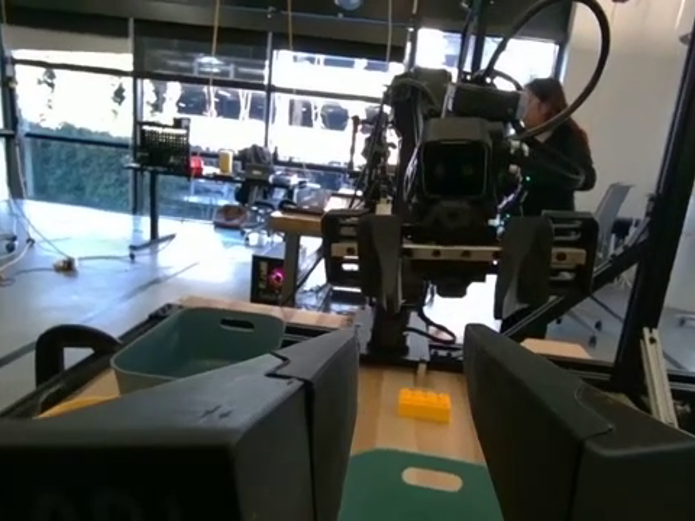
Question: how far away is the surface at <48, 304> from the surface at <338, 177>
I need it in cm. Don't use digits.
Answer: Two hundred twenty-five centimetres.

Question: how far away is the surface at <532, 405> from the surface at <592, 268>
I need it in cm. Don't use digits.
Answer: Twenty-seven centimetres.

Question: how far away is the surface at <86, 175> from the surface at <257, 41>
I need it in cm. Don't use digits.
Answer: One hundred ninety-four centimetres.

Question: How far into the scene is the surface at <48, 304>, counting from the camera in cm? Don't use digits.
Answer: Two hundred seventy centimetres.

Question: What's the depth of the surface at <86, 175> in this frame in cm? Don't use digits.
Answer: Four hundred twenty-seven centimetres.

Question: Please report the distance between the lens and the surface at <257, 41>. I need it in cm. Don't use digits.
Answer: Four hundred twelve centimetres.

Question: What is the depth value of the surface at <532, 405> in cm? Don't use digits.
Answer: Seven centimetres.

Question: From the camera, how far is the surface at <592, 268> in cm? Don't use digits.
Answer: Thirty centimetres.

